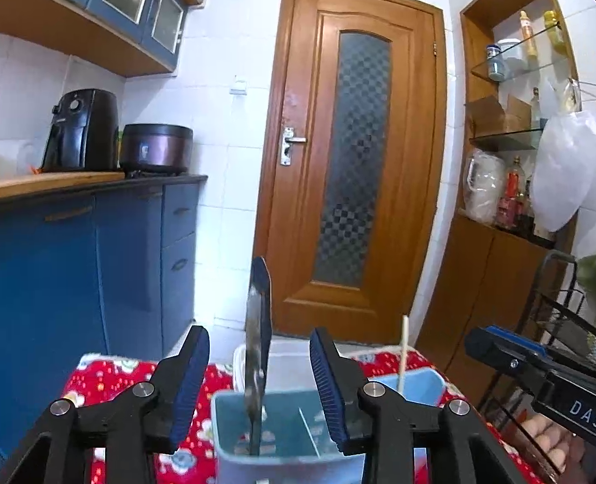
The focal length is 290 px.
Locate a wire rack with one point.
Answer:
(569, 312)

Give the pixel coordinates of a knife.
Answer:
[260, 293]

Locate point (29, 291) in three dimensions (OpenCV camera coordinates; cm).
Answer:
(-48.7, 8.4, 35.9)

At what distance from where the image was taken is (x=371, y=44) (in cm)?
116.6

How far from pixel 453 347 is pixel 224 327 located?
1142 mm

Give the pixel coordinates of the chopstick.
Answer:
(404, 350)

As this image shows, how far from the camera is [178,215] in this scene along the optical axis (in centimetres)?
110.1

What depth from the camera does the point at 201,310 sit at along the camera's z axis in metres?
1.47

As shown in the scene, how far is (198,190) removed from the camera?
1291 mm

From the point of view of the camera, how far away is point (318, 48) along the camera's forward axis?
117.3 centimetres

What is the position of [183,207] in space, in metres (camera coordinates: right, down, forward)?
(-0.473, -0.148, 1.140)

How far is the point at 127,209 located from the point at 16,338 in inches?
18.59

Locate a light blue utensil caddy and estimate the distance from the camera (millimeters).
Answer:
(282, 468), 126 millimeters

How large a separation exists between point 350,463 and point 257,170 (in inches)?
50.43

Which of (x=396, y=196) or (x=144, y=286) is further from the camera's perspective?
(x=396, y=196)

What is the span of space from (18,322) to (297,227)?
1174mm

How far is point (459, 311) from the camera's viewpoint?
1038mm

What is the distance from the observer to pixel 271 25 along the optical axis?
1140mm

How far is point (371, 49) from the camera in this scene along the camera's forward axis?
3.849 feet

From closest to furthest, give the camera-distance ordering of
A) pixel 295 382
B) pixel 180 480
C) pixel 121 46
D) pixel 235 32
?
pixel 180 480 < pixel 295 382 < pixel 121 46 < pixel 235 32
